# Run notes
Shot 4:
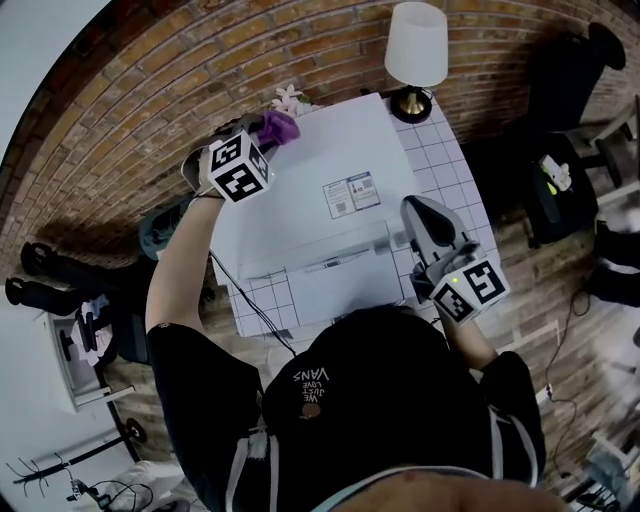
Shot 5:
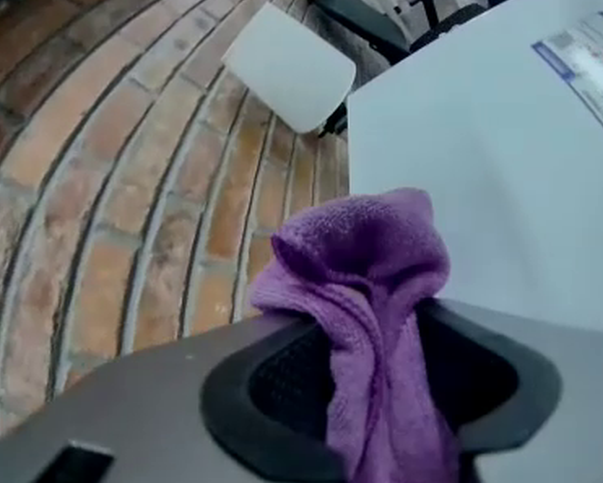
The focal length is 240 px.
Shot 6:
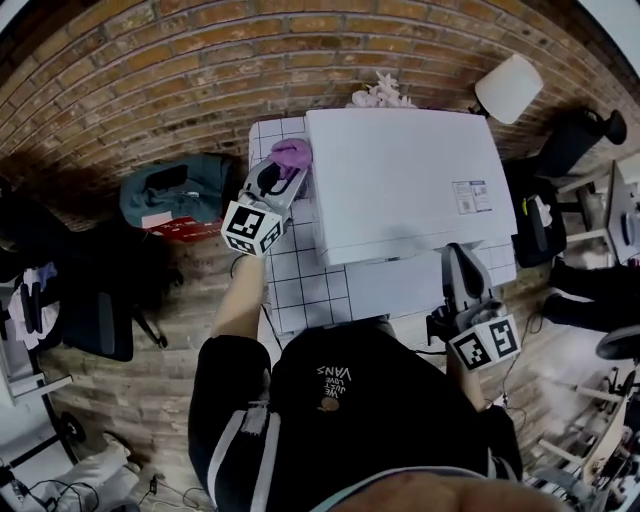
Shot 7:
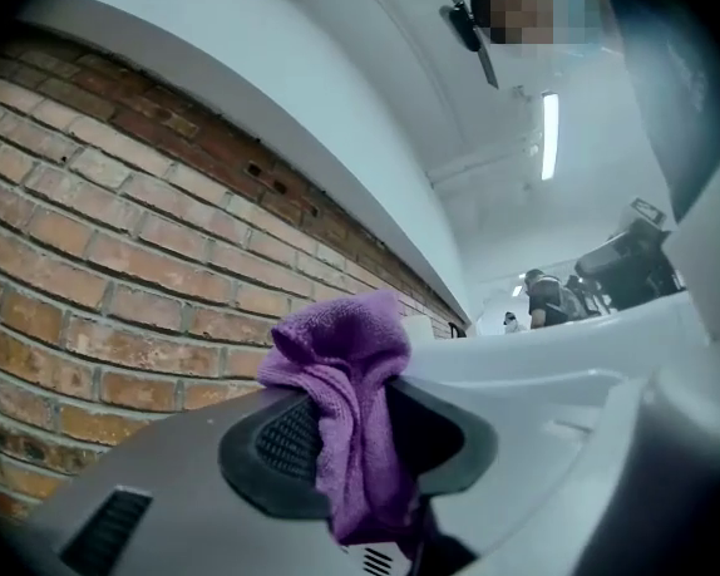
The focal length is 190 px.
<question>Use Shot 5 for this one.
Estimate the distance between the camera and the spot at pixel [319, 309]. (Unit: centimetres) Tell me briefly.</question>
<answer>Somewhere near 8.6 cm.</answer>
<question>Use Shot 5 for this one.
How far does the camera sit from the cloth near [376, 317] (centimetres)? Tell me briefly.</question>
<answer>It's roughly 9.0 cm from the lens.</answer>
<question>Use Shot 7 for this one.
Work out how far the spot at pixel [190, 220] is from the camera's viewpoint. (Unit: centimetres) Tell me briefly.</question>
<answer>I'd estimate 24.5 cm.</answer>
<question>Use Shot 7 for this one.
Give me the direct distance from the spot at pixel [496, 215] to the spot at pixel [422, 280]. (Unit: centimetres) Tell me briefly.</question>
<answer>~270.5 cm</answer>
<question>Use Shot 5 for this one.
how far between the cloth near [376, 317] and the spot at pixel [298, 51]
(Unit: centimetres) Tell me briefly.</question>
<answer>It's about 35.9 cm.</answer>
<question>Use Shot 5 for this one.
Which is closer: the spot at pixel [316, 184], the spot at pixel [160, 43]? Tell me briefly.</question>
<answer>The spot at pixel [160, 43] is nearer.</answer>
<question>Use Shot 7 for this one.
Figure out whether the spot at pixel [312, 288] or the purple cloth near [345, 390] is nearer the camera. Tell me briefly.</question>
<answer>The purple cloth near [345, 390] is nearer.</answer>
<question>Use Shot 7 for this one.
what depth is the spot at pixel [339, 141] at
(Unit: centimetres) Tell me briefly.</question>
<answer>I'd estimate 43.5 cm.</answer>
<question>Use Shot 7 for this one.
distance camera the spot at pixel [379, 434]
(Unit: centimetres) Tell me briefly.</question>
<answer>Maybe 7.7 cm.</answer>
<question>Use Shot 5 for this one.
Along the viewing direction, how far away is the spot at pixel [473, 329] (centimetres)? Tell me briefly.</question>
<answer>6.5 cm from the camera.</answer>
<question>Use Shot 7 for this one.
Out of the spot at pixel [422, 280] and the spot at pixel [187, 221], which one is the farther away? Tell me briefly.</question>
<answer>The spot at pixel [422, 280] is farther.</answer>
